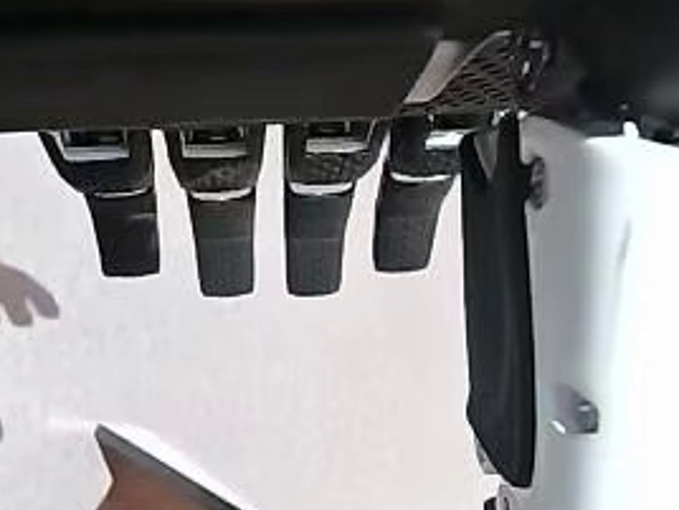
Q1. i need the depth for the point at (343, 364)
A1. approx. 698 millimeters

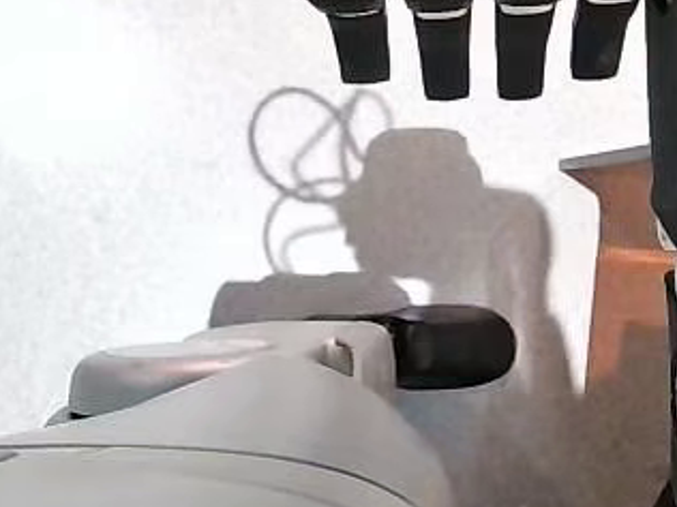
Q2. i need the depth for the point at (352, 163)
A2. approx. 571 millimeters

